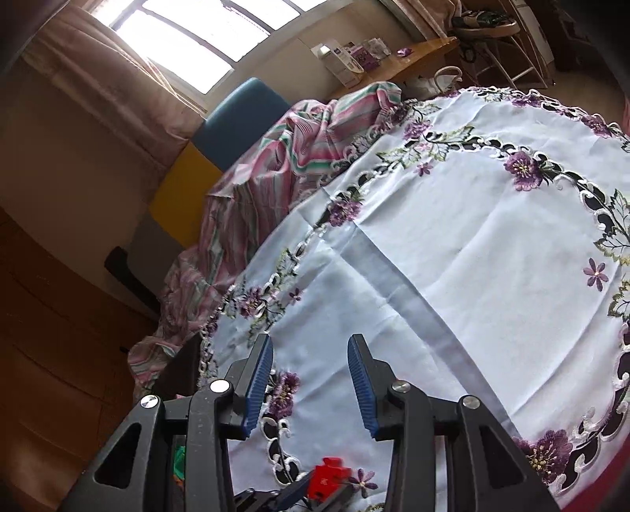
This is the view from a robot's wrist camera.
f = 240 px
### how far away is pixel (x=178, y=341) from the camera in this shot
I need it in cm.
approximately 79.9cm

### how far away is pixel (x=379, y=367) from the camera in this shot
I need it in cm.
approximately 9.1cm

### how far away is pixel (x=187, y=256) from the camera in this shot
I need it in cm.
approximately 90.7cm

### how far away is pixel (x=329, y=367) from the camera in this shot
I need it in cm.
approximately 25.3cm

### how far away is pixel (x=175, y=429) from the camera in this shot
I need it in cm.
approximately 6.1cm

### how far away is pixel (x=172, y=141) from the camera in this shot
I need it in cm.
approximately 81.1cm

